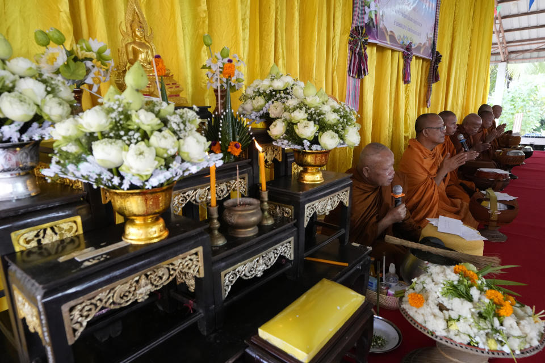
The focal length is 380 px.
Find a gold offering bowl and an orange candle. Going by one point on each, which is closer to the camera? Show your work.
Gold offering bowl: pixel (142, 212), depth: about 96.7 cm
Orange candle: pixel (261, 167), depth: about 137.4 cm
Depths: 96.7 < 137.4
Closer to the camera: gold offering bowl
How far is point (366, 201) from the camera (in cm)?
222.5
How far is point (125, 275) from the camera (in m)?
0.934
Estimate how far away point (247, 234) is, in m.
1.267
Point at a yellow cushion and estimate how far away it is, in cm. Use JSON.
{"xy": [454, 241], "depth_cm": 206.1}
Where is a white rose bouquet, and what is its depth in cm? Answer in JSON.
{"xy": [130, 142], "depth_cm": 88.7}
